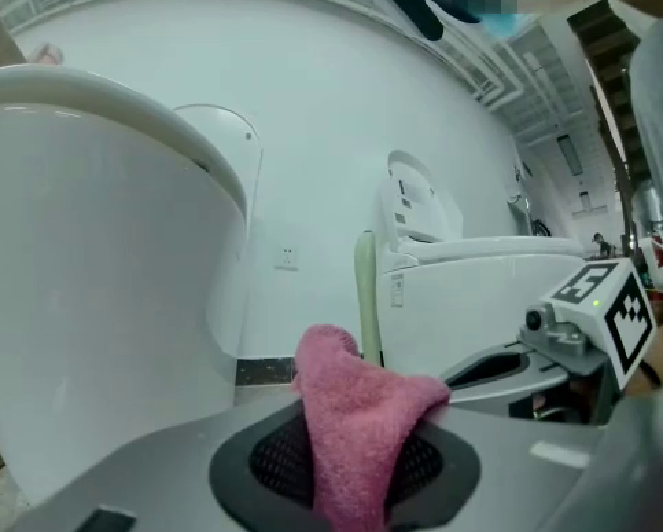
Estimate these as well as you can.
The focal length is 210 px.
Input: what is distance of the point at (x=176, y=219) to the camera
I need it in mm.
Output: It's 120 millimeters away.
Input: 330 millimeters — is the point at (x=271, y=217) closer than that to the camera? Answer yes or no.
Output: no
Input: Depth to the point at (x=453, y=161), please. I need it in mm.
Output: About 1237 millimeters from the camera.
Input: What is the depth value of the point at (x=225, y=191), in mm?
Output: That's 157 millimeters.
